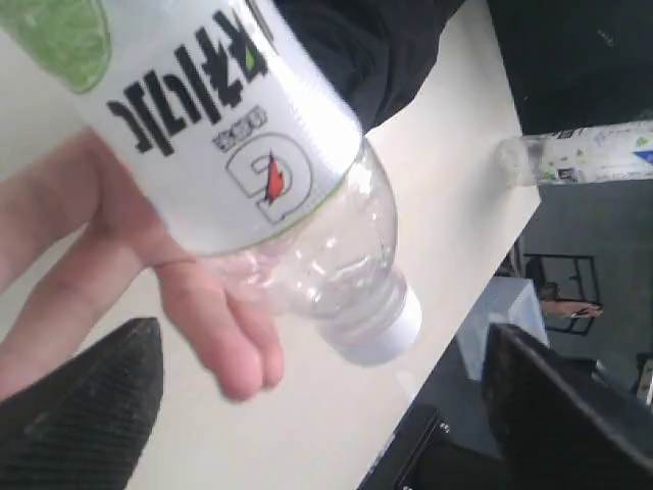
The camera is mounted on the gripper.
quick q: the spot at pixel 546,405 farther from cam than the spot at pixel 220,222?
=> No.
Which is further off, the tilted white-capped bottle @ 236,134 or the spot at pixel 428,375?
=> spot at pixel 428,375
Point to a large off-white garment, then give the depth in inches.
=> No large off-white garment in this image.
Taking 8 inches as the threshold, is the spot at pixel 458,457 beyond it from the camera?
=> Yes.
